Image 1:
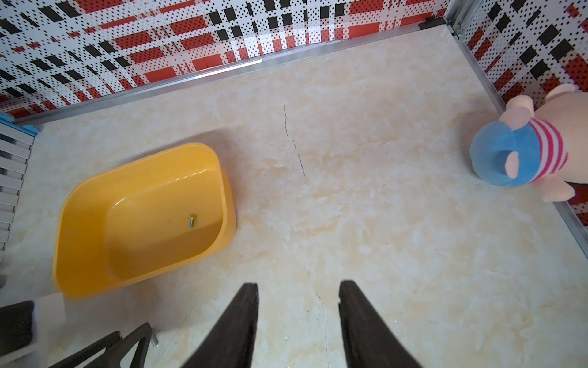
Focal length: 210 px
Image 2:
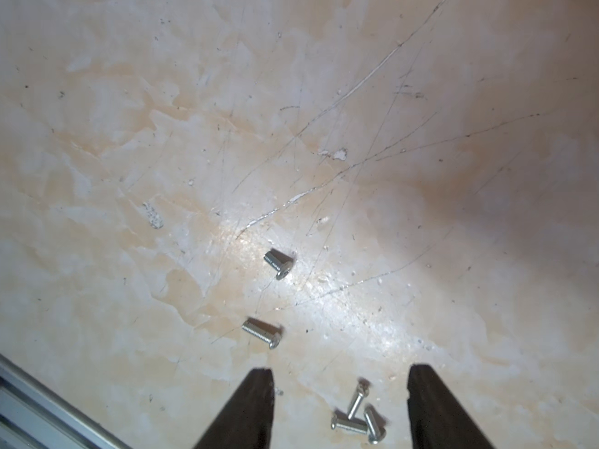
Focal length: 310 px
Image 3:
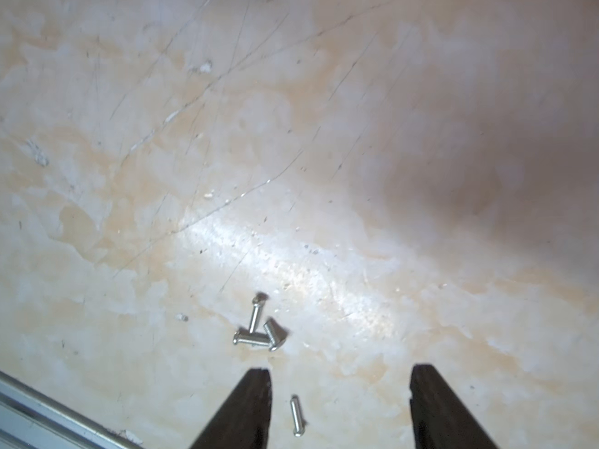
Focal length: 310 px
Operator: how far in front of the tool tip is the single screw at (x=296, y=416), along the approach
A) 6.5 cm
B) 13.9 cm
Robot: A
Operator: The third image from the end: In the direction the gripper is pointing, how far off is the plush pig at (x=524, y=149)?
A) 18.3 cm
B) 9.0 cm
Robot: A
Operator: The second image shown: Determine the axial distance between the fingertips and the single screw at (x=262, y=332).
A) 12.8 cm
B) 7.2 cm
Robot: B
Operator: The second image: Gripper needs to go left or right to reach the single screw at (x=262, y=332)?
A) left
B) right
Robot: A
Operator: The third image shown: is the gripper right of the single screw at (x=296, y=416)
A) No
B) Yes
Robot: B
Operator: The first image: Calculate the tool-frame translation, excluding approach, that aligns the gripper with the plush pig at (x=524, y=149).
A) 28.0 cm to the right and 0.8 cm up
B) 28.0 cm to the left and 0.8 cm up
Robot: A
